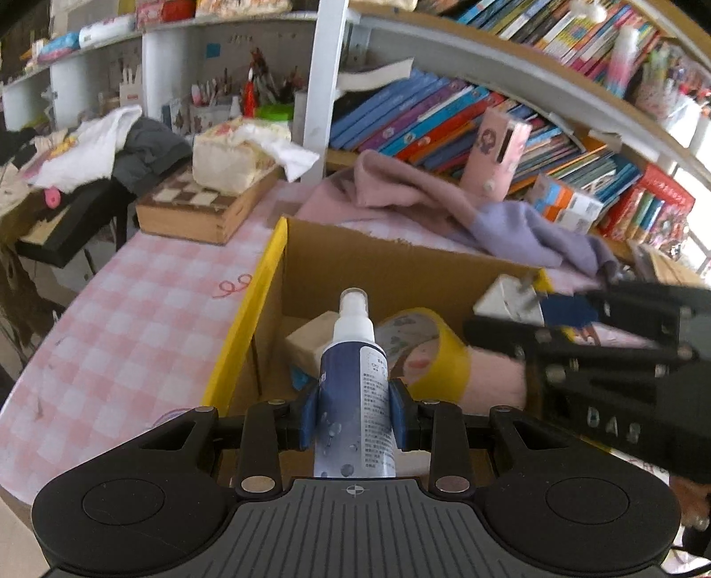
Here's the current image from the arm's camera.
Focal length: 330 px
**For this image, is the camera closer to the pink-and-lilac cloth at 444,210 or not, when compared with the yellow tape roll at 426,351? (Y/N)**
N.

**From the camera's point of view, is the wooden chessboard box at 200,210 more than 900 mm away? (Y/N)**
N.

**Give me the depth of the pink case at 502,151. In mm, please. Just the number.**
437

**Could you check which is nearer to the camera, the yellow-rimmed cardboard box at 249,320 or the spot at 348,278?**
yellow-rimmed cardboard box at 249,320

**please estimate depth for the adapter at 507,300
In mm, please. Just the number.**
148

**Between the blue-and-white spray bottle at 353,391 and the beige block at 311,339, what's closest to the camera?**
blue-and-white spray bottle

**distance from camera to the spot at 317,336? In mm, please. Just the number.**
255

**From the camera's point of view, is the spot at 158,298 more than 100 mm away? (Y/N)**
Y.

